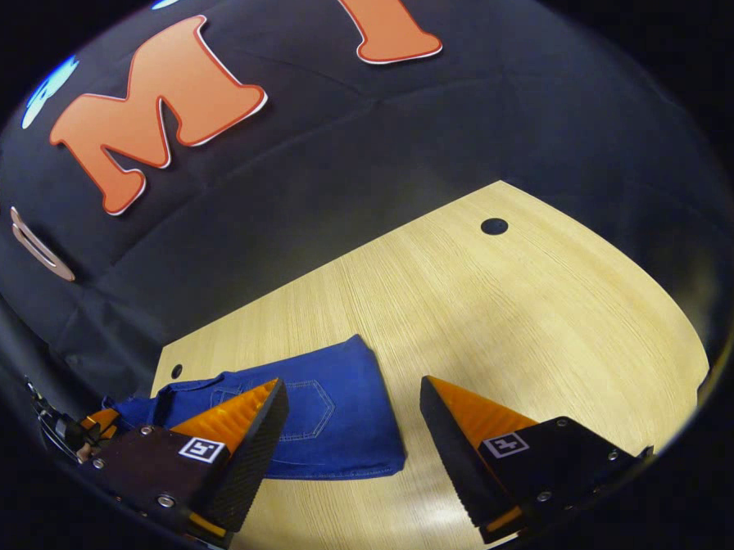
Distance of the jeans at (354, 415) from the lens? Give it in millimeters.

286 mm

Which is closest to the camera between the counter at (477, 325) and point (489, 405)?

point (489, 405)

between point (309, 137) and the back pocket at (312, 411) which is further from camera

point (309, 137)

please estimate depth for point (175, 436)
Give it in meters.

0.059 m

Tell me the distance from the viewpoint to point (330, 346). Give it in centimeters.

39.6 cm

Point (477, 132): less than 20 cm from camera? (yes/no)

no

